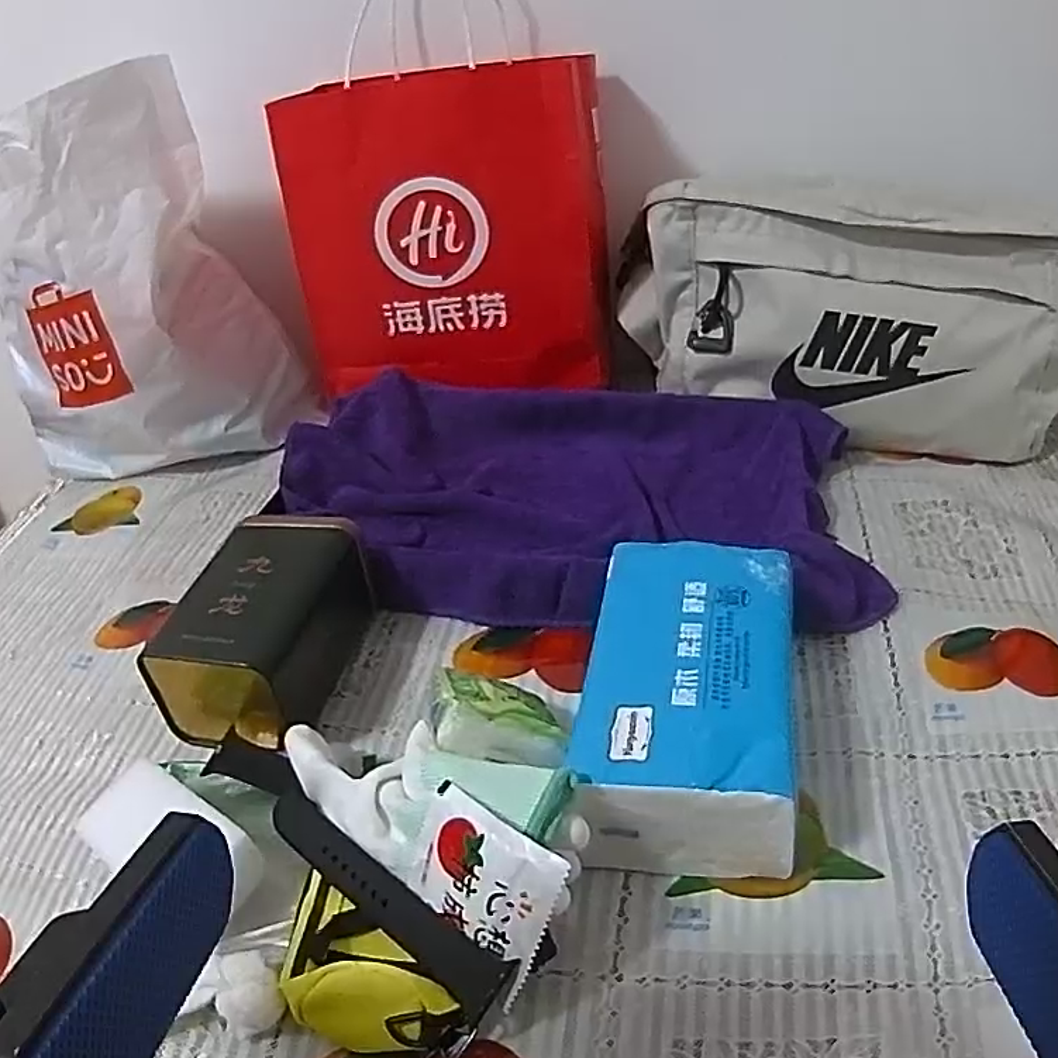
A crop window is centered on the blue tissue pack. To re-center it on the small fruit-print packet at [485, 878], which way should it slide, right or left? left
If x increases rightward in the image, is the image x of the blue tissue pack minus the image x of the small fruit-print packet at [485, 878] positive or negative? positive
